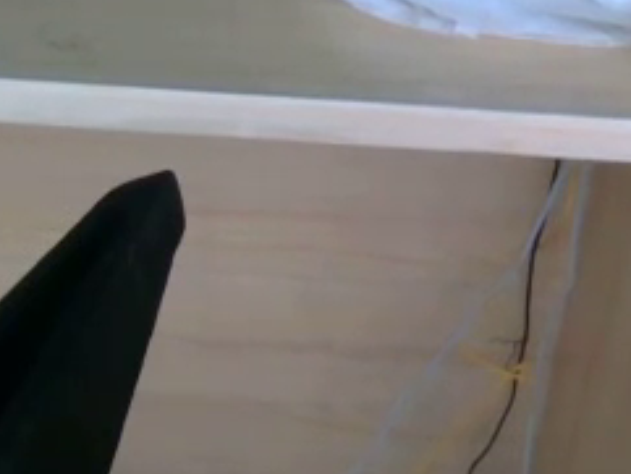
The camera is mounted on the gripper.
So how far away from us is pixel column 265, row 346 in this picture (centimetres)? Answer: 106 centimetres
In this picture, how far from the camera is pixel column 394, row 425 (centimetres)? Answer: 112 centimetres
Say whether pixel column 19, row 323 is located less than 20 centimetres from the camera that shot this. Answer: yep
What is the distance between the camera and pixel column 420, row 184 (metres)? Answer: 0.88 metres
